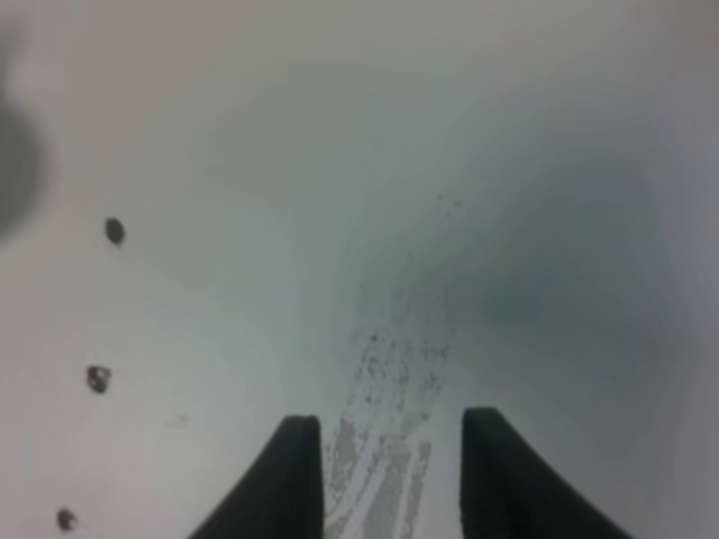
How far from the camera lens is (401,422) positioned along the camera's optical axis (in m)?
0.330

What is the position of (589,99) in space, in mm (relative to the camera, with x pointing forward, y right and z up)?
(335, 110, 84)

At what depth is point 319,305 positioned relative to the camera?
0.330 metres

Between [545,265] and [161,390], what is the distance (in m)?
0.194

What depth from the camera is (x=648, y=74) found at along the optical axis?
33.6 cm

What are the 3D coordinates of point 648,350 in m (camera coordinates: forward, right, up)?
(0.335, 0.139, -0.039)

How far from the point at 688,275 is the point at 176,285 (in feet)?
0.811

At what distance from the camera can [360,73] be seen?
33.1cm

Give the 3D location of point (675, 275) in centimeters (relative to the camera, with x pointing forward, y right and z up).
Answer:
(33.6, 15.3, -0.2)

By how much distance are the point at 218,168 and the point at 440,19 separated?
12.9 centimetres

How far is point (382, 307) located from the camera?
331 millimetres

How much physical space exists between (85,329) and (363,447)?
0.143 meters

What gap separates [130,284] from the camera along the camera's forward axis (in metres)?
0.327

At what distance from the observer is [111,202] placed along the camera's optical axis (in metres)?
0.327

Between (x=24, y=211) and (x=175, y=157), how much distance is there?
7.5cm

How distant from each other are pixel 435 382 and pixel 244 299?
0.330 feet

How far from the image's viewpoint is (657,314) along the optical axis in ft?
1.101

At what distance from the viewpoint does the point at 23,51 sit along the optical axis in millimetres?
325
